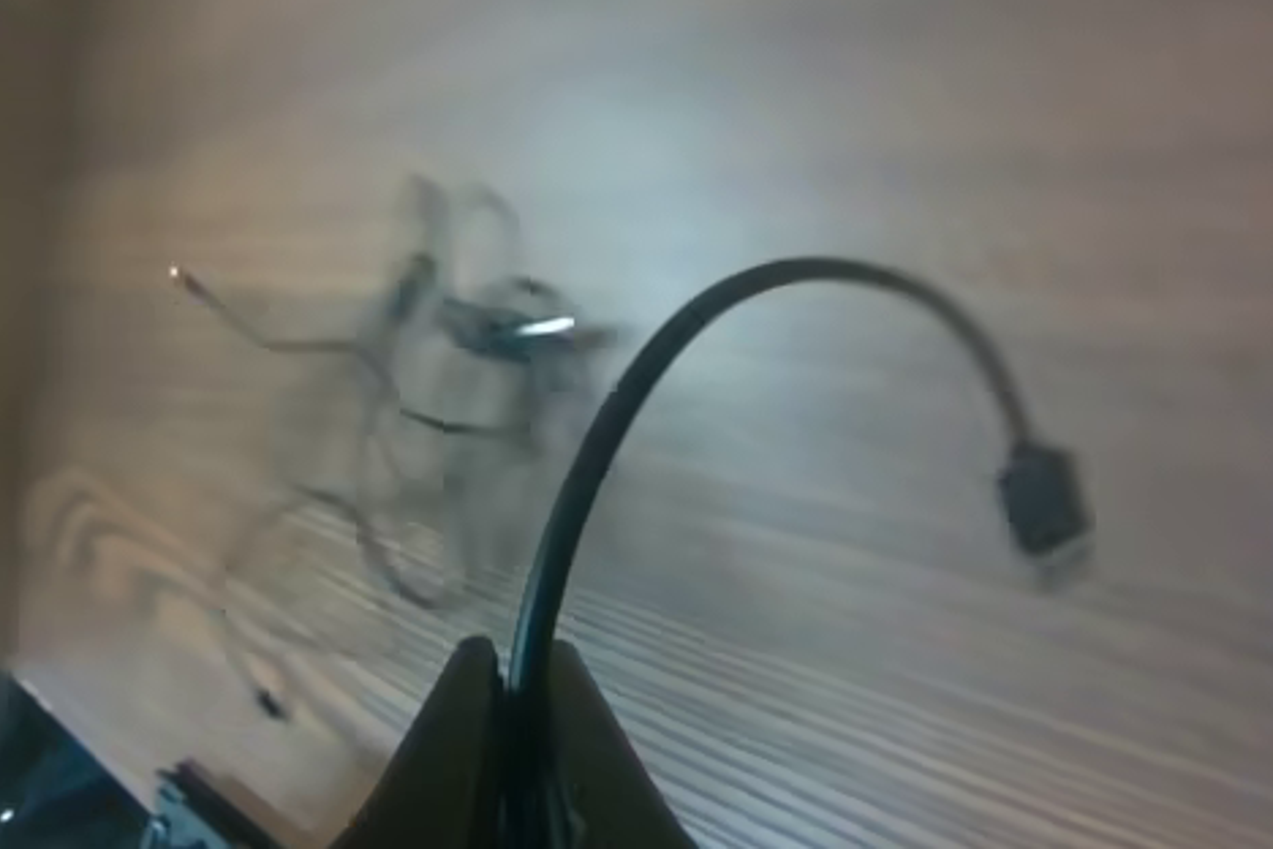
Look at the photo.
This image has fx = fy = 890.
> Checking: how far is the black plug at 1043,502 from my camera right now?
275 mm
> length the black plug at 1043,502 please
33 mm
